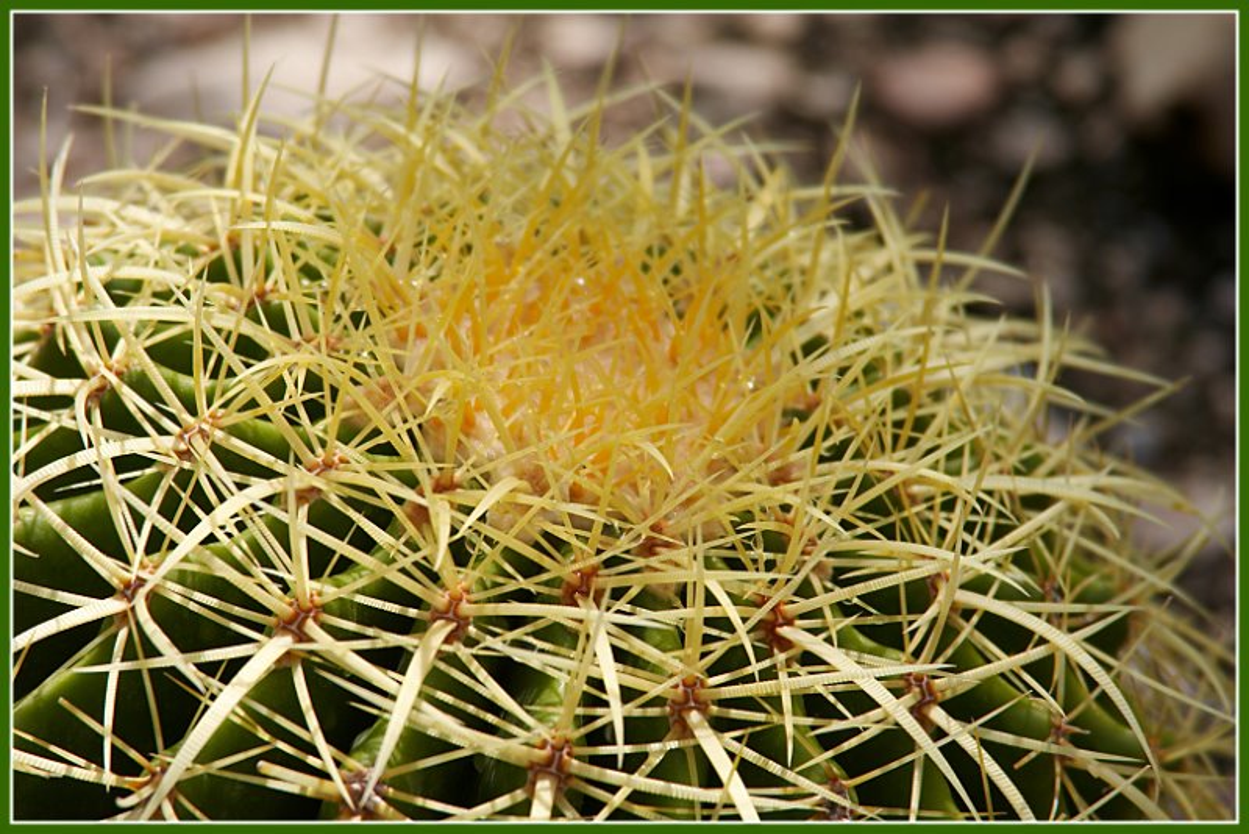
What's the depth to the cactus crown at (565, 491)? Its depth is about 40.0cm.
